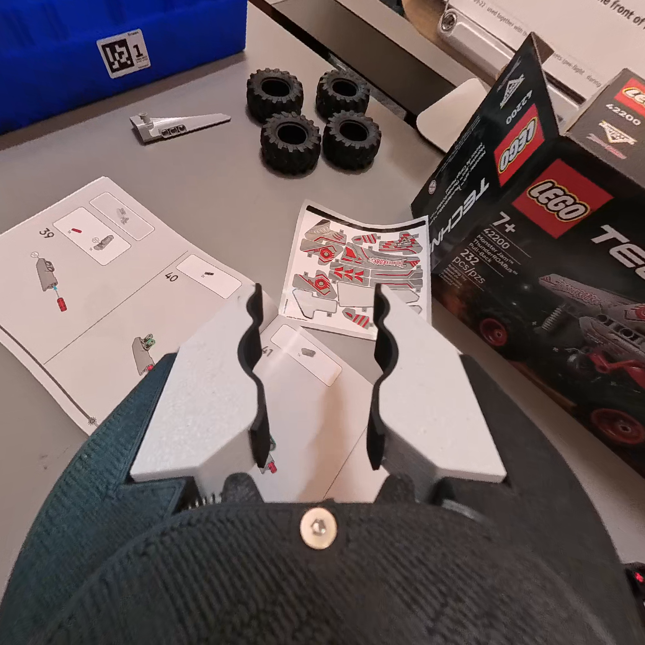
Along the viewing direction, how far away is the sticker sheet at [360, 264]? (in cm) 26.1cm
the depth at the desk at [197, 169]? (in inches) 10.6in
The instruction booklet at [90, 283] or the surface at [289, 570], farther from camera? the instruction booklet at [90, 283]
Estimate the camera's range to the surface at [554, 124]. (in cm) 14.1cm
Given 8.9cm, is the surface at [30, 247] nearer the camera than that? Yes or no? no
